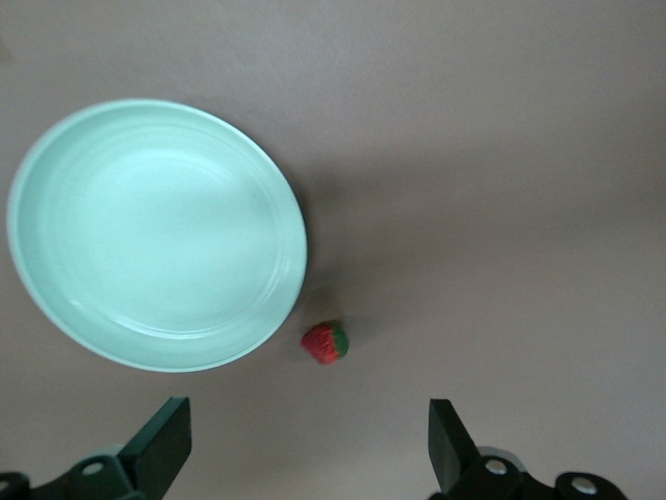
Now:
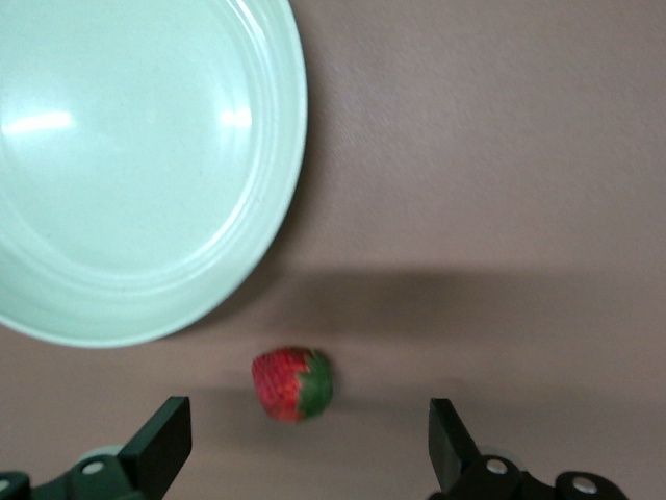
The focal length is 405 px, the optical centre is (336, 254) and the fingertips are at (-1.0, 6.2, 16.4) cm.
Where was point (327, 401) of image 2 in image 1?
[349, 345]
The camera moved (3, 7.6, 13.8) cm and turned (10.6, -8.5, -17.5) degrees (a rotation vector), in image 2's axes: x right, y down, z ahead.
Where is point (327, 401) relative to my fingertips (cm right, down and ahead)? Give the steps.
In image 1: (349, 345)
Lens distortion: small
Corrected for the turn = (349, 345) rotated by (-10.6, 8.5, 17.5) degrees = (370, 438)
Parallax in x = 370 - 327 = 43 px
Pixels from centre = 370 - 336 = 34 px
Depth = (focal length * move right - pixels from centre * move ahead) / parallax = (405 * 3 - 34 * 13.8) / 43 = (1215 - 469.2) / 43 = 745.8 / 43 = 17.3 cm
Right of the camera = (x - centre x) * depth / focal length = (327 - 336) * 17.3 / 405 = -0.4 cm
Down from the camera = (y - centre y) * depth / focal length = (401 - 254) * 17.3 / 405 = 6.3 cm
From the fingertips = (right, down, depth) - fingertips = (-0.4, 6.3, 17.3) - (-1.0, 6.2, 16.4) = (0.6, 0.1, 0.9) cm
Would closing now pinch that exact spot? maybe
